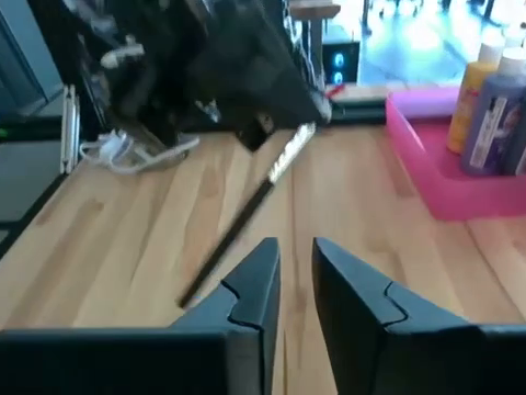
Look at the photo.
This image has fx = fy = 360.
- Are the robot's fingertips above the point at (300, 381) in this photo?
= yes
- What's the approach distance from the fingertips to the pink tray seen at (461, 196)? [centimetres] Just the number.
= 29.0
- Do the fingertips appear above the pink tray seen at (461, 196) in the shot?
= no
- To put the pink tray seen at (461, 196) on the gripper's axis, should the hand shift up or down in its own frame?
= down
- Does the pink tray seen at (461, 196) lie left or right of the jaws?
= right
